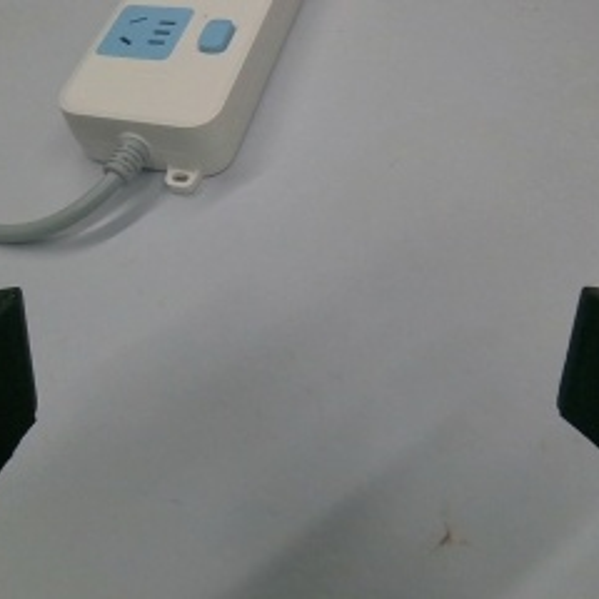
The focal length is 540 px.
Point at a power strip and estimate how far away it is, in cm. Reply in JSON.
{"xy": [163, 88], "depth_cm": 21.0}
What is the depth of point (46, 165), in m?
0.240
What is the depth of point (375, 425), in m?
0.165
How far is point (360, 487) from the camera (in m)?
0.157
